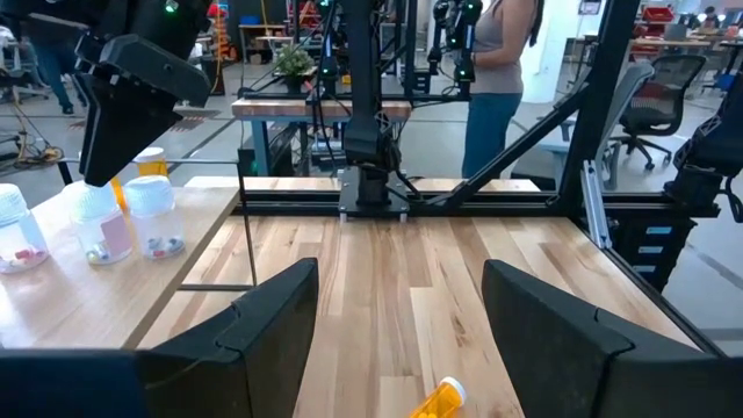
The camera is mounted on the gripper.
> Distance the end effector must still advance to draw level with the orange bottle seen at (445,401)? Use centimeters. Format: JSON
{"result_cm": 16.5}
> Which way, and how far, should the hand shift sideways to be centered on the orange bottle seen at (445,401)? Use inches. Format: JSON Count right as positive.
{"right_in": 2.1}
